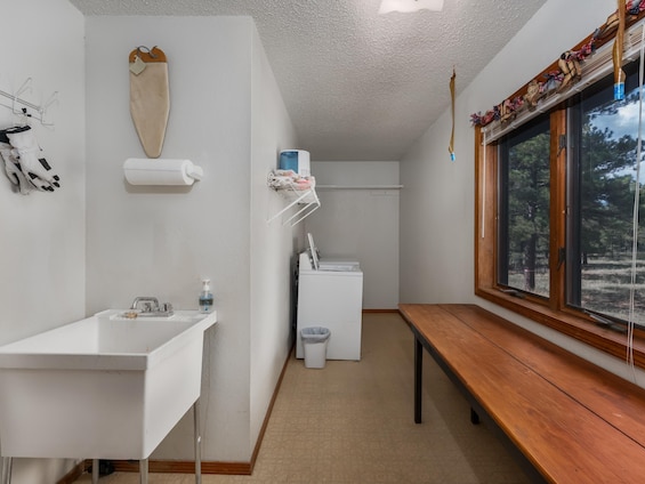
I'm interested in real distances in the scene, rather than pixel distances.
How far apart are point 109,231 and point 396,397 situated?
7.52 ft

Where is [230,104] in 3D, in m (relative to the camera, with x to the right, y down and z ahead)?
(-0.50, -0.75, 1.77)

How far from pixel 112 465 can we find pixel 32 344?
87 centimetres

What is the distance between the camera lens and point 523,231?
6.83ft

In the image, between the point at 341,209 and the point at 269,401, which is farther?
the point at 341,209

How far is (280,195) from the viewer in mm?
2824

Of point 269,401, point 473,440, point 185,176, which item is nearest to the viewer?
point 185,176

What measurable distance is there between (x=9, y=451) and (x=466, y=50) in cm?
298

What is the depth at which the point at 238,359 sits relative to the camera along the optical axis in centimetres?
178

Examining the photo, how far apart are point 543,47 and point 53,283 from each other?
2.75 meters

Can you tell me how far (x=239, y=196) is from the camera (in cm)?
177

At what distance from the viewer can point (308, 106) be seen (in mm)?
3048

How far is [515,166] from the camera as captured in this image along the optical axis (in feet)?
7.07

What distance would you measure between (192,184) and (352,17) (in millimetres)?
1250

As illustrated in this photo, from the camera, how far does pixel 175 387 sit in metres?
1.35

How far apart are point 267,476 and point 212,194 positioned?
1.54m

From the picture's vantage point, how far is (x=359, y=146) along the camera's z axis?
4.37 meters

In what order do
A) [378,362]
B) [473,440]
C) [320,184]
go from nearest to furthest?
[473,440], [378,362], [320,184]

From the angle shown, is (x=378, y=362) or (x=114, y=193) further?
(x=378, y=362)

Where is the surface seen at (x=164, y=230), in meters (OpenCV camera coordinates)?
(-0.86, -0.07, 1.78)

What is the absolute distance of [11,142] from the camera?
4.31 ft

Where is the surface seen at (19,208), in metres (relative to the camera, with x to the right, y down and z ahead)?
(-1.31, -0.15, 1.42)

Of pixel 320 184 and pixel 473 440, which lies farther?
pixel 320 184
